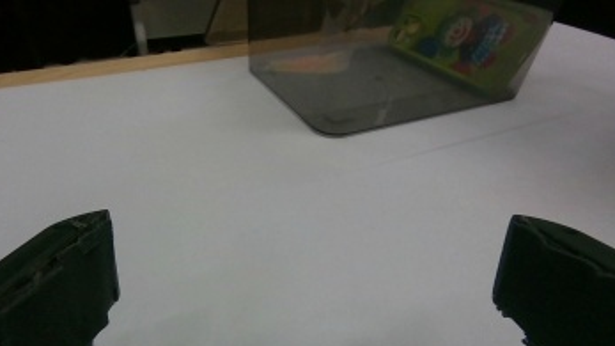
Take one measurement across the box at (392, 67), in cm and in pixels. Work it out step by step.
True span: about 25.3 cm
Opposite edges: (250, 67), (529, 67)
Span in pixels = 529 - 250 = 279 px
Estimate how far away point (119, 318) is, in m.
0.175
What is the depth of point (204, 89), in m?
0.360
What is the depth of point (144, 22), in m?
1.548
